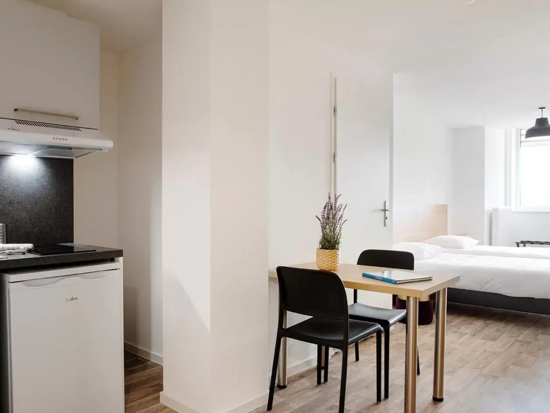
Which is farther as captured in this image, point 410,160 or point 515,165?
point 515,165

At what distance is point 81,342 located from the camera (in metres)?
2.24

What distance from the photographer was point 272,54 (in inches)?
116

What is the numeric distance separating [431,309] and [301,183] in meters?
2.21

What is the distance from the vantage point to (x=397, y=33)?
10.8ft

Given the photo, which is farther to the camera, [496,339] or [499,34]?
[496,339]

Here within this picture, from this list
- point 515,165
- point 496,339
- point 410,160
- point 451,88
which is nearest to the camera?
point 496,339

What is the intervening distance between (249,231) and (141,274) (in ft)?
4.26

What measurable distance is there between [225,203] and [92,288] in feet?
2.67

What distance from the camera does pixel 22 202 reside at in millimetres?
2812

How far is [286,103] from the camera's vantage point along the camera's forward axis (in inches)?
120

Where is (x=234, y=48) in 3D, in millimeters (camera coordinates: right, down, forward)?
(-227, -884, 2485)

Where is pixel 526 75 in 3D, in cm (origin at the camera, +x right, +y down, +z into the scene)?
(248, -129, 438)

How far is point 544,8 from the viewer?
2.86 metres

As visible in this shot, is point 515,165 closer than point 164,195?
No

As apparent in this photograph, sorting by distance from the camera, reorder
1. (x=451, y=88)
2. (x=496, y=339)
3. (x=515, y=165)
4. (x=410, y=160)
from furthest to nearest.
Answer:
(x=515, y=165)
(x=410, y=160)
(x=451, y=88)
(x=496, y=339)

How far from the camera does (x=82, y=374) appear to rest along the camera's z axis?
2.24 meters

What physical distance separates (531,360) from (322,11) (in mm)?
2998

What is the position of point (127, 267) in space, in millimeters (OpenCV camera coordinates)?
(-1182, 487, 3567)

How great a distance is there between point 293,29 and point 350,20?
40cm

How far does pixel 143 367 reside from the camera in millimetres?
3197

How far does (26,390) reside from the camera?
6.72 ft

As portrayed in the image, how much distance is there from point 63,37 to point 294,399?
2520 millimetres
